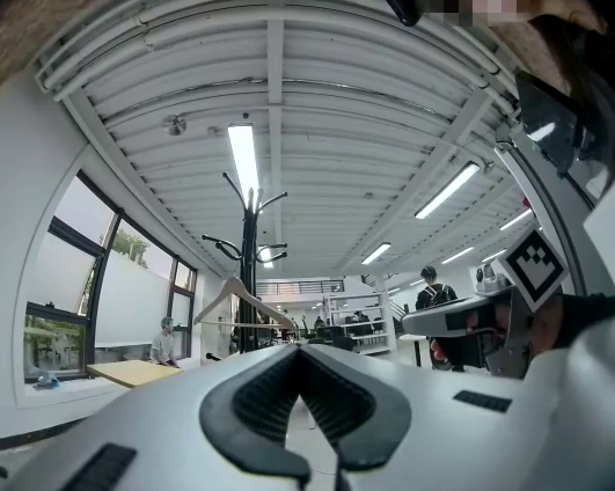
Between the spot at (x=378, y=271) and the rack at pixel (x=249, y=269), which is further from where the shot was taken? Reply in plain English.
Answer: The spot at (x=378, y=271) is deeper.
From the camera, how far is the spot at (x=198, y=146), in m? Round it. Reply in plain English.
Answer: 1.6 m or so.
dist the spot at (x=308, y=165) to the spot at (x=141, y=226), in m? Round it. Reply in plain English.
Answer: Straight line: 2.7 m.
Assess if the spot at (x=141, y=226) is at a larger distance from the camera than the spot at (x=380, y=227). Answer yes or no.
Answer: no
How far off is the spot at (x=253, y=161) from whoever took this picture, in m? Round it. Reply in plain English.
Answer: 1.5 m from the camera.
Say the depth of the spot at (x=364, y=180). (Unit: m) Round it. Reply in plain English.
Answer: About 2.4 m from the camera.
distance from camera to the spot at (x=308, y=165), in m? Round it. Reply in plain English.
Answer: The spot at (x=308, y=165) sits about 2.1 m away.
